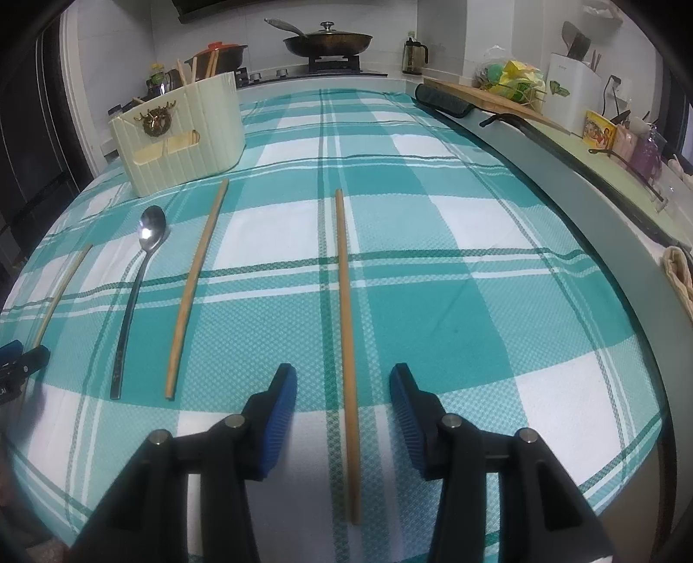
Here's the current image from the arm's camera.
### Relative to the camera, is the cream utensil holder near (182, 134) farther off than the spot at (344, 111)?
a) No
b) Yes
a

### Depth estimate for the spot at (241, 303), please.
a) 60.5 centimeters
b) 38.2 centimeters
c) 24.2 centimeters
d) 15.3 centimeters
d

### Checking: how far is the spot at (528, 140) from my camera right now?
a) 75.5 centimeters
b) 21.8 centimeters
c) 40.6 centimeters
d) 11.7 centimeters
b

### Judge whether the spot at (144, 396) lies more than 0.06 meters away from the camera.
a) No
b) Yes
b

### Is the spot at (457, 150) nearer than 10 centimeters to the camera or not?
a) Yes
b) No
b

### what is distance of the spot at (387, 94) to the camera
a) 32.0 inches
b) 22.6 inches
b

